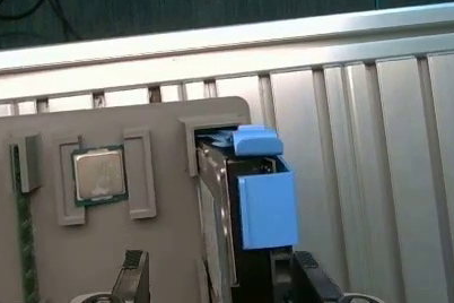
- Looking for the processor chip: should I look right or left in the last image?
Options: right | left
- left
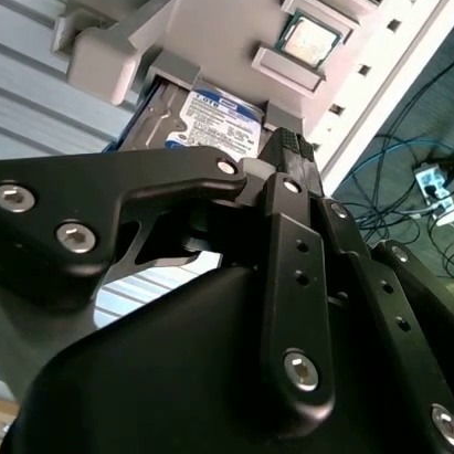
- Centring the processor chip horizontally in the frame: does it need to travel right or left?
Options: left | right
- left
